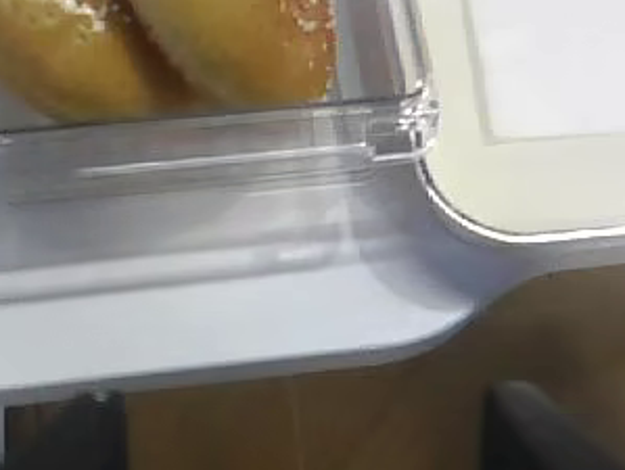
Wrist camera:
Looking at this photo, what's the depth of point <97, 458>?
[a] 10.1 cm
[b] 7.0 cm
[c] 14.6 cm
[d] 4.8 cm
a
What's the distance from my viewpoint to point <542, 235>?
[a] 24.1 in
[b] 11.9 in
b
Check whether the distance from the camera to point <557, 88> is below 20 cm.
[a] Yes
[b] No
b
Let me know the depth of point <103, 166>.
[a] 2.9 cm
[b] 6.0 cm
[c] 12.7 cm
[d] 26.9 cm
d
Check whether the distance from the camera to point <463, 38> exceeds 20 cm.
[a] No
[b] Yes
b
